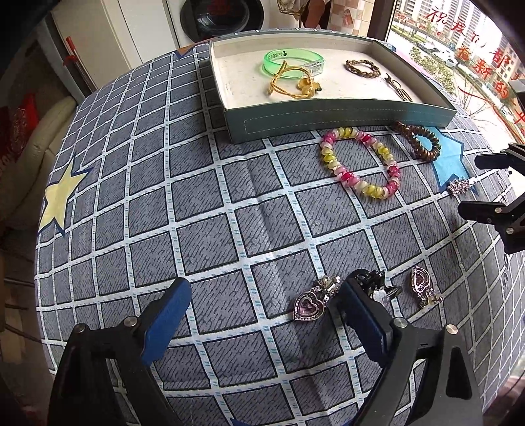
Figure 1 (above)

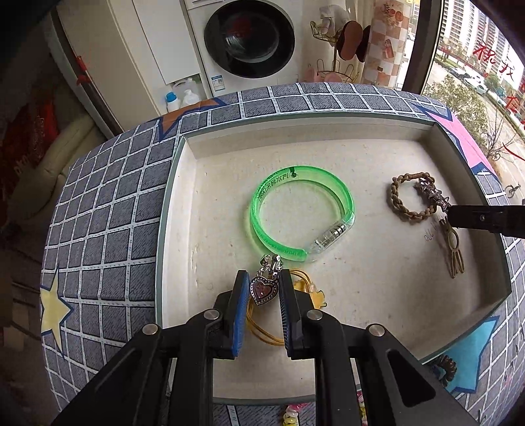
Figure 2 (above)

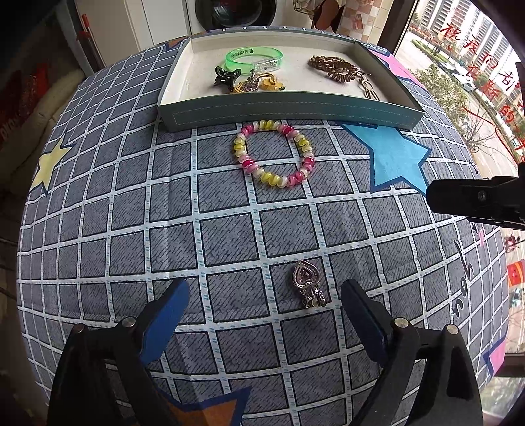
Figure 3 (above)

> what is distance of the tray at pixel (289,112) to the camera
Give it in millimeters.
169
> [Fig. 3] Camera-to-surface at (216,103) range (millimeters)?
147
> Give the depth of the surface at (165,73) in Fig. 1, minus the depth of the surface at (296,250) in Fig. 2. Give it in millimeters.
94
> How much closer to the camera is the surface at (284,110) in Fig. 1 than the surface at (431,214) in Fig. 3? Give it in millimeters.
21
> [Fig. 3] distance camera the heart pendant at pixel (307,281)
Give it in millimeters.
128
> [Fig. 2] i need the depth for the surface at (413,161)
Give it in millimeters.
168
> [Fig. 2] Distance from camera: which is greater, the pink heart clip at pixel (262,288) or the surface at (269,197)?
surface at (269,197)
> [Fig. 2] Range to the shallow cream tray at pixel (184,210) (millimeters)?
160
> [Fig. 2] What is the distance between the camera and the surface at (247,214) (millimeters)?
160
